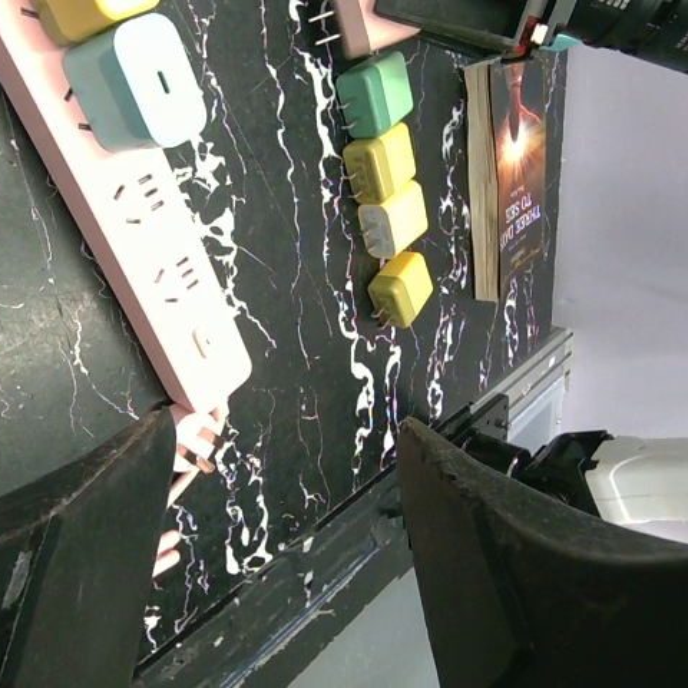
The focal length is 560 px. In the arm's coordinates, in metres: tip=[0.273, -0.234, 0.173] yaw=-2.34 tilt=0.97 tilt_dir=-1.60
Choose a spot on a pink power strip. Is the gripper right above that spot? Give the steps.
Pink power strip: pixel (122, 197)
Where the gripper would land: (34, 323)
Offset right in the picture: about 0.032 m
Offset up in the picture: about 0.055 m
Picture right, in the arm's axes = (cos(yaw), sin(yaw)) = (cos(-2.34), sin(-2.34)) = (-0.696, -0.718)
Picture up, in the arm's axes = (-sin(yaw), cos(yaw)) = (0.718, -0.696)
Move = offset right * picture right + offset up * picture up = 0.032 * (-0.696, -0.718) + 0.055 * (0.718, -0.696) = (0.017, -0.061) m
Goal = tip + move = (0.273, -0.234) + (0.017, -0.061) = (0.290, -0.295) m
Length of the move = sqrt(0.017^2 + (-0.061)^2) = 0.063 m
Lined up (within 0.02 m)? 0.063 >= 0.02, so no
